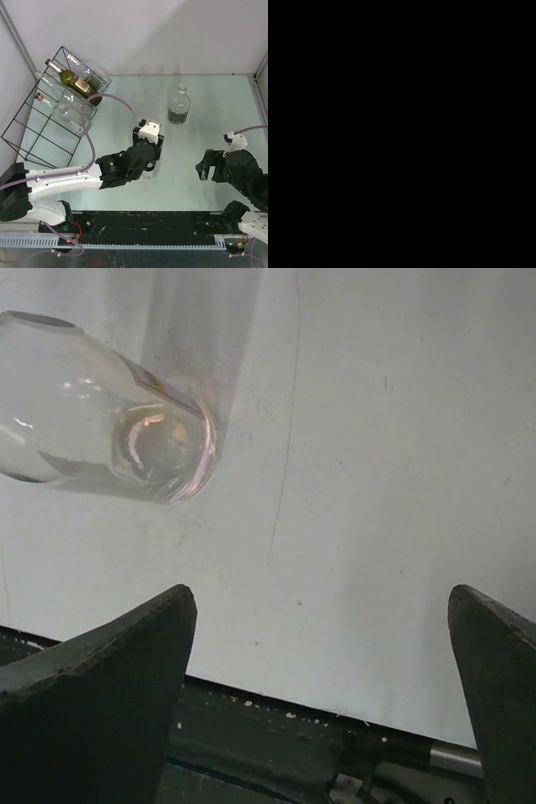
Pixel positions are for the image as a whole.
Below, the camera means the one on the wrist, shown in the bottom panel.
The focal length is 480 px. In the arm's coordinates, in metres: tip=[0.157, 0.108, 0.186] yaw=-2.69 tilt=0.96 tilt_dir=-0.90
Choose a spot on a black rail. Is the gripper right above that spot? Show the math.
Black rail: at (291, 726)
Going straight down, the gripper lands at: (404, 573)
Gap right in the picture ≈ -0.081 m
Gap up in the picture ≈ -0.108 m
Picture right, in the arm's axes = (cos(yaw), sin(yaw)) = (cos(-2.69), sin(-2.69)) = (-0.900, -0.436)
Picture up, in the arm's axes = (-sin(yaw), cos(yaw)) = (0.436, -0.900)
Move = gap right × picture right + gap up × picture up = -0.081 × (-0.900, -0.436) + (-0.108) × (0.436, -0.900) = (0.026, 0.133) m
Goal = tip + move = (0.157, 0.108) + (0.026, 0.133) = (0.183, 0.241) m
Distance to move = √(0.026² + 0.133²) = 0.136 m
Lined up (within 0.02 m)? 0.136 ≥ 0.02, so no
